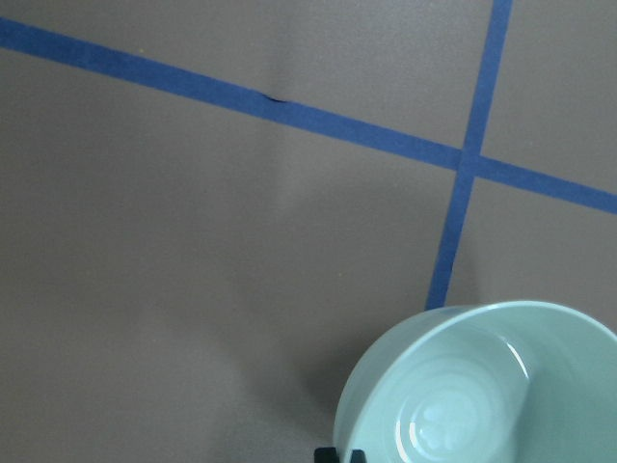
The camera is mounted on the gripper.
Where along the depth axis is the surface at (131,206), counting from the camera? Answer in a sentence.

The surface at (131,206) appears at a camera distance of 174 mm.

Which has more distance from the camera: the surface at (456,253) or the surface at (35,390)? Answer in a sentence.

Between the surface at (35,390) and the surface at (456,253), the one lying at greater depth is the surface at (456,253).

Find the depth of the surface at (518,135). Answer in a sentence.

The depth of the surface at (518,135) is 215 mm.

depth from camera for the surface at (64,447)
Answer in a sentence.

Looking through the camera, the surface at (64,447) is about 178 mm away.

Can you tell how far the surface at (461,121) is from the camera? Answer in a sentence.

The surface at (461,121) lies at roughly 206 mm from the camera.

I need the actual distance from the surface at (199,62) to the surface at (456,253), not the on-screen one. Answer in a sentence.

The surface at (456,253) lies at a distance from the surface at (199,62) of about 142 mm.

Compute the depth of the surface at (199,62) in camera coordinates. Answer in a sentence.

The picture puts the surface at (199,62) at a depth of 174 mm.

